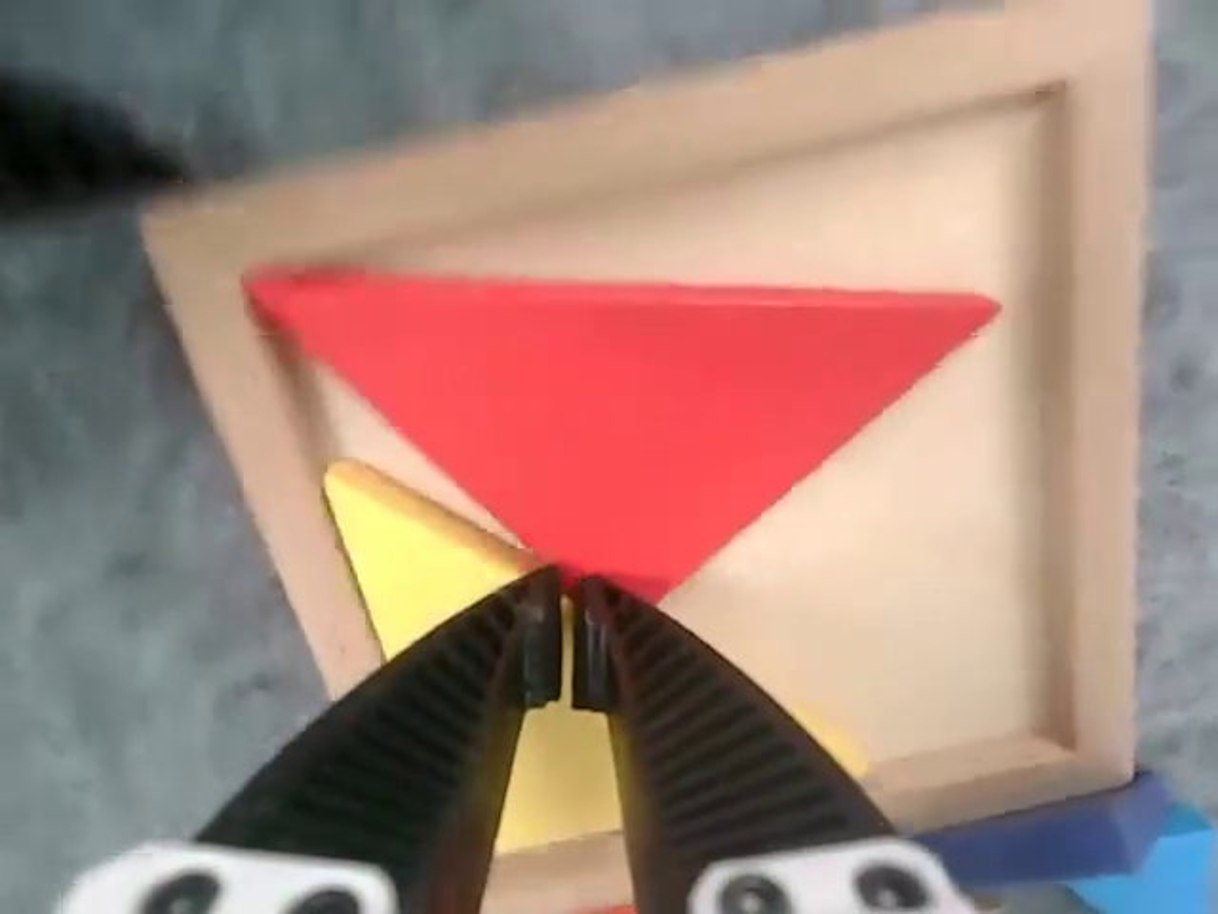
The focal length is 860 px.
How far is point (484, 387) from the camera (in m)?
0.118
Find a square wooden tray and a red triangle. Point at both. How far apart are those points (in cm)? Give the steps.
Square wooden tray: at (937, 589), depth: about 13.8 cm
Red triangle: at (623, 423), depth: about 12.1 cm
Offset across the image: about 5.6 cm
Depth offset = 13.8 - 12.1 = 1.7 cm
Total distance = sqrt(offset across the image^2 + depth offset^2) = sqrt(5.6^2 + 1.7^2) = 5.9 cm
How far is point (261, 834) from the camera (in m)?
0.077
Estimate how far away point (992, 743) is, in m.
0.150
